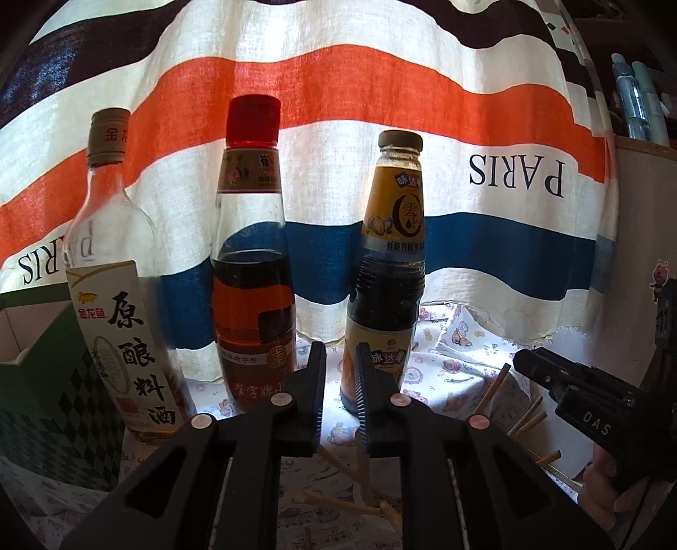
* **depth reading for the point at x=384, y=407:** 7.5 cm
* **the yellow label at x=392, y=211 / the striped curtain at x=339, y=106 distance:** 8.5 cm
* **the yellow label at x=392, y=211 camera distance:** 16.8 cm
